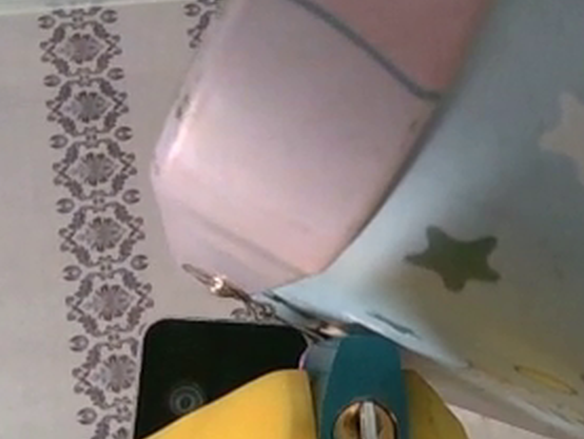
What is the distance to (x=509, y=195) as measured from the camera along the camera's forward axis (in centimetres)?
7.2

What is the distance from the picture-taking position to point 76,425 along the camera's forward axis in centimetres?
69.1

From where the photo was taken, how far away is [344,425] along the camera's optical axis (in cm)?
10.5

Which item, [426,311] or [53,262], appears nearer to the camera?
[426,311]

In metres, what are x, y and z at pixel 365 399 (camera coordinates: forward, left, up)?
(0.105, -0.010, -0.023)

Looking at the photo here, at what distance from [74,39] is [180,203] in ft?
2.453

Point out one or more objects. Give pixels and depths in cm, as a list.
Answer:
- key (372, 435): 10.3 cm

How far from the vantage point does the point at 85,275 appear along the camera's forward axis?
0.725 m

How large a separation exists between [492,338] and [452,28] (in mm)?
32

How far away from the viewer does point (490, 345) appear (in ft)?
0.273

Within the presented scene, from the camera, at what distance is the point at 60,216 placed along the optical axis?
2.420 ft

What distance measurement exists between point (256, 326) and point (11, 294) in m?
0.549

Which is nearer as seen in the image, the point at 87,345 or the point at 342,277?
the point at 342,277

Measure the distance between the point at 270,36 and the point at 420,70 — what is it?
13 mm

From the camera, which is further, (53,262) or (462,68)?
(53,262)

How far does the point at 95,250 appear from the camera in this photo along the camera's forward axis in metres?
0.732

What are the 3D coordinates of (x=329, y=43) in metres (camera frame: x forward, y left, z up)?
(0.067, -0.003, 0.014)

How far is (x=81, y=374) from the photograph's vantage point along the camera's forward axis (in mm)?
702
